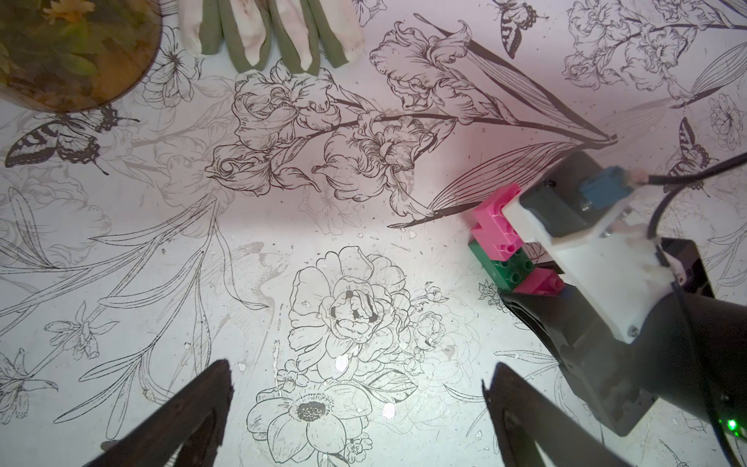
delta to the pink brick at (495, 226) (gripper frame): 10.0cm right / 0.2cm up / 11.3cm forward
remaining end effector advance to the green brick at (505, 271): 12.2cm
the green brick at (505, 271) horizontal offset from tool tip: 12.3cm right
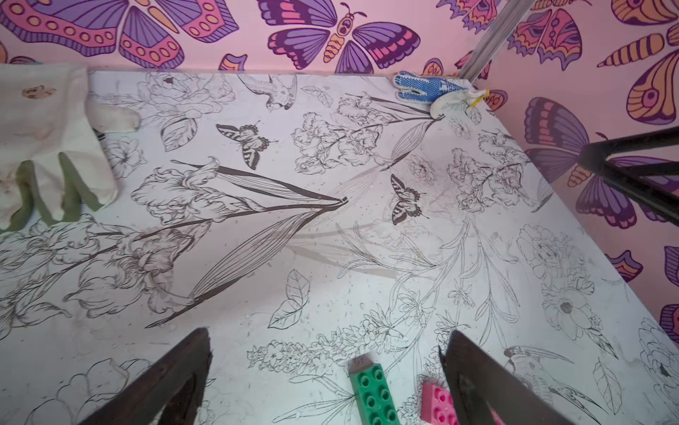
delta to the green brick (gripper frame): 4.6cm right / 17.3cm down / 7.1cm forward
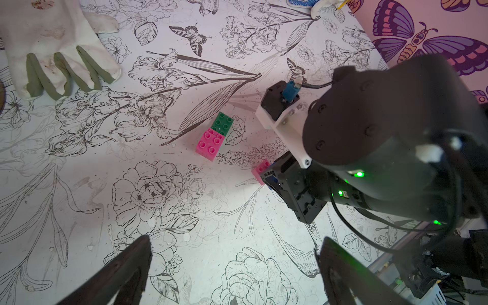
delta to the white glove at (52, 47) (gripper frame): 31.4cm left / 10.2cm up / 27.3cm forward
